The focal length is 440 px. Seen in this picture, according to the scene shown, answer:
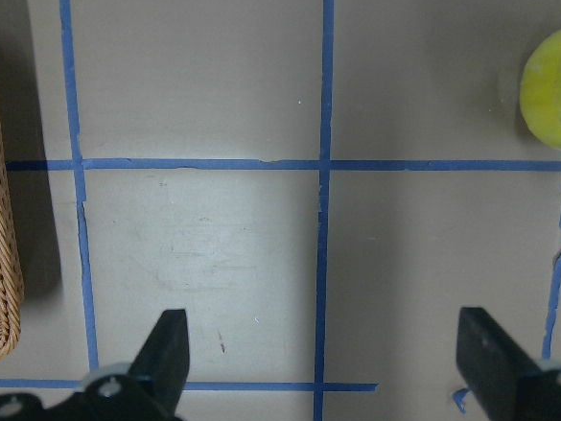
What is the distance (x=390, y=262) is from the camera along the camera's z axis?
0.44 meters

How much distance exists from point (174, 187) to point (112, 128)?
80 mm

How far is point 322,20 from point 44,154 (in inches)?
11.56

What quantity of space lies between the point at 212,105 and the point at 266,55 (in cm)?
6.9

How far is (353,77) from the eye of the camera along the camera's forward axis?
0.42m

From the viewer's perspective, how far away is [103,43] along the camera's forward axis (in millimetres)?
415

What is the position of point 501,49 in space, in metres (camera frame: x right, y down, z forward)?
(0.206, -0.150, 0.413)

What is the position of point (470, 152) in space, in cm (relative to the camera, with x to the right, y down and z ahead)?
(18.3, -5.6, 42.7)

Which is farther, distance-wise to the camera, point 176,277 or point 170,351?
point 176,277

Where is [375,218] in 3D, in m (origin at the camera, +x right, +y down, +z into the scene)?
(0.094, 0.008, 0.437)

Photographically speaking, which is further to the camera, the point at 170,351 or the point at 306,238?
the point at 306,238

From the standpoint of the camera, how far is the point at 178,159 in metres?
0.43

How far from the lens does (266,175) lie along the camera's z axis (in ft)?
1.42

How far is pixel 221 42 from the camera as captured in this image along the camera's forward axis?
0.41 meters

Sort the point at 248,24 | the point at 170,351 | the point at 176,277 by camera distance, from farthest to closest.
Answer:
the point at 176,277 → the point at 248,24 → the point at 170,351

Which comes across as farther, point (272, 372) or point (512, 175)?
point (272, 372)

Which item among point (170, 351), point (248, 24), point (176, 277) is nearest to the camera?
point (170, 351)

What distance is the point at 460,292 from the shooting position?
44.7 centimetres

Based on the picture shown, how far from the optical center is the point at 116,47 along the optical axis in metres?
0.41

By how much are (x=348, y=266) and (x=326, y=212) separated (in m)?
0.06

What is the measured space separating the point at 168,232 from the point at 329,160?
17.4 centimetres

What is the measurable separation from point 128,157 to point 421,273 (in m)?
0.31

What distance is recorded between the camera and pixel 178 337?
12.9 cm
